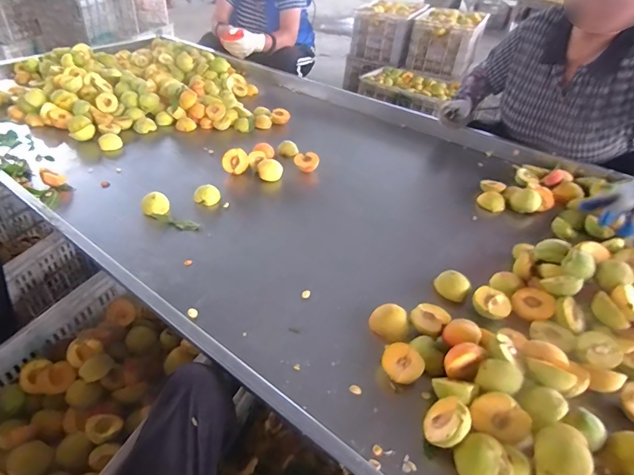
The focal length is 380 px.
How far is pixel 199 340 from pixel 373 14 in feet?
7.725

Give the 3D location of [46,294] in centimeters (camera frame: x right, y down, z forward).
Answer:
(-72.1, 15.0, 95.9)

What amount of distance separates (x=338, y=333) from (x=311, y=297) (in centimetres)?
9.2

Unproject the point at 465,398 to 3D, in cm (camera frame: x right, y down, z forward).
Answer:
(20.2, 22.2, 55.1)

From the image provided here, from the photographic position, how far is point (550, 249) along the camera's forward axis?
78.9 centimetres

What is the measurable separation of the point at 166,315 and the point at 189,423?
181 millimetres

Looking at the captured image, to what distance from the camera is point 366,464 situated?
0.454 m

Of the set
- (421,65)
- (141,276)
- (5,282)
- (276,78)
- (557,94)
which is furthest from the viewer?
(421,65)

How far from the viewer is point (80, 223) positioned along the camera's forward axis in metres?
0.795

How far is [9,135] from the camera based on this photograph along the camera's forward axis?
104.0 cm

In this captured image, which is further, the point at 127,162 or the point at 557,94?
the point at 557,94

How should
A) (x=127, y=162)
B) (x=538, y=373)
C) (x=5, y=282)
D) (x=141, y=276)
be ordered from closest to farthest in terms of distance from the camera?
(x=538, y=373)
(x=141, y=276)
(x=5, y=282)
(x=127, y=162)

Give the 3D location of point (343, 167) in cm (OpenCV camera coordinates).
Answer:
(7.3, -20.4, 112.4)

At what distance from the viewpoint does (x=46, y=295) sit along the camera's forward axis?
37.85 inches

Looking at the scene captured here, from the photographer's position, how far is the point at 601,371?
600 mm

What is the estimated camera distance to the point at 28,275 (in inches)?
35.16

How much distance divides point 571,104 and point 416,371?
0.943m

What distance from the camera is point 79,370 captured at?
714 millimetres

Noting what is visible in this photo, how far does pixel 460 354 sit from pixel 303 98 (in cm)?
132.8

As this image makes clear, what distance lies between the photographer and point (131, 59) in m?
1.496

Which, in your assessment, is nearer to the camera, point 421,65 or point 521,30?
point 521,30

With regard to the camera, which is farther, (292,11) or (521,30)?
(292,11)

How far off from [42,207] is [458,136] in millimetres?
1185
